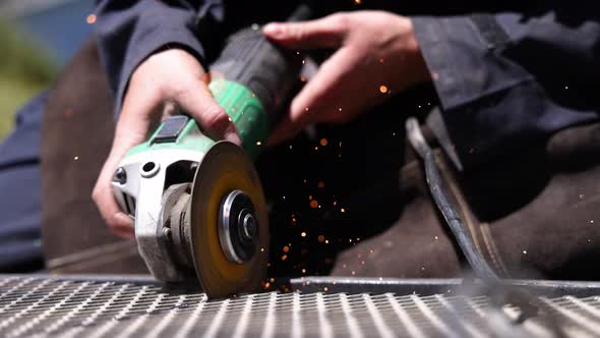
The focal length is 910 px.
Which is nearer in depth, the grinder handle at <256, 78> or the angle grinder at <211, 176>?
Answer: The angle grinder.
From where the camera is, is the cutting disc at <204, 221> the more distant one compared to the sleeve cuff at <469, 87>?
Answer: No.
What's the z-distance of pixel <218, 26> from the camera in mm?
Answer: 906 millimeters.
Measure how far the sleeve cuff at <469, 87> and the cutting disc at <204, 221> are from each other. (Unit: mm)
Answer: 297 millimeters.
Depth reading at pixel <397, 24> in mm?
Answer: 864 millimeters.
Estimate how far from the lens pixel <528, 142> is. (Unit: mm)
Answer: 816 millimeters.
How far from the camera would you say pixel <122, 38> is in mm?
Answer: 888 millimeters.
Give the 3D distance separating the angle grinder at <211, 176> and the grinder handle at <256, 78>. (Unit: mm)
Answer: 168 millimeters.
